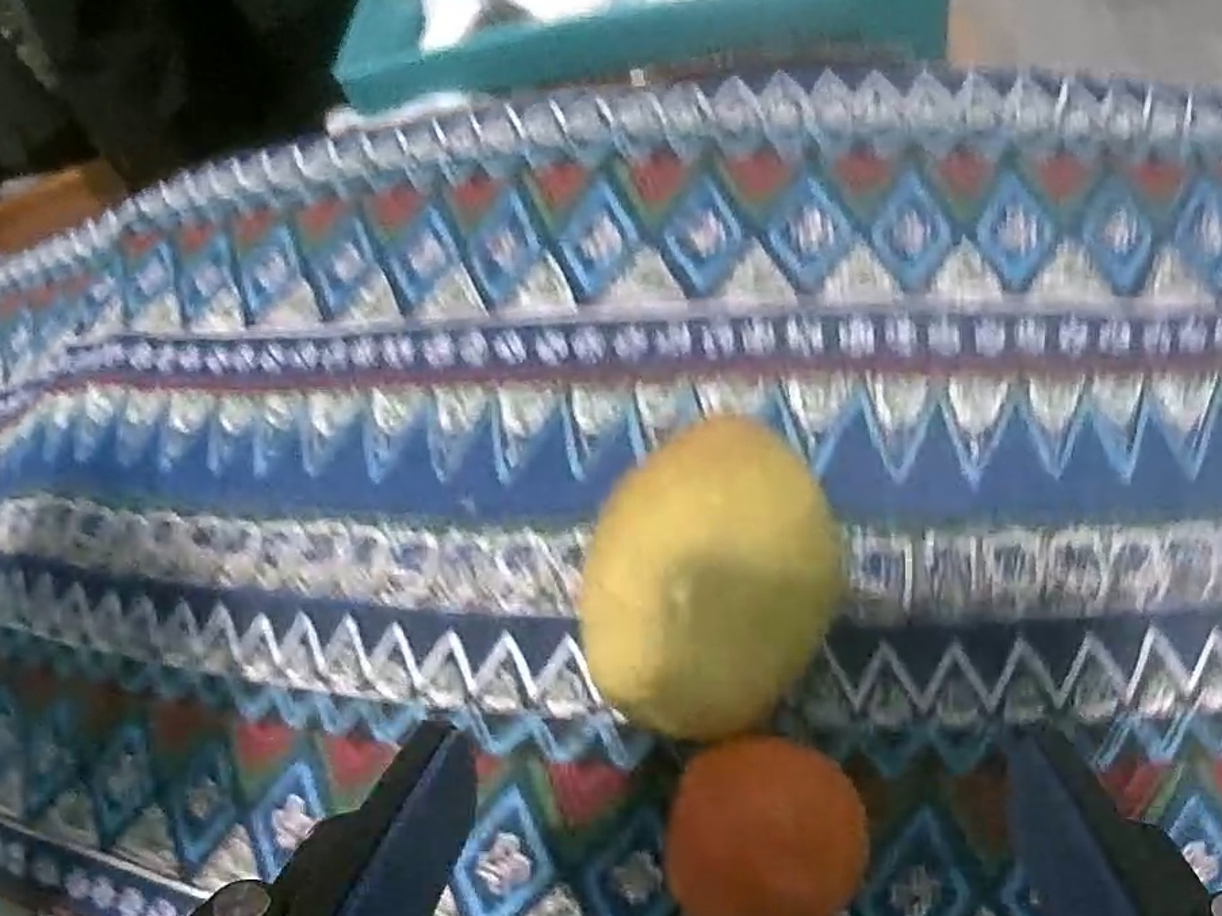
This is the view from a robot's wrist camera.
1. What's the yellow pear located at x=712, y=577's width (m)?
0.059m
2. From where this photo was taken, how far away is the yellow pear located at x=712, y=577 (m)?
0.177m
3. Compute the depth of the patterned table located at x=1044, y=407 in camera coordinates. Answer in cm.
24.2cm
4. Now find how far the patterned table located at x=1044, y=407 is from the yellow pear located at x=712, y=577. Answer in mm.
127mm
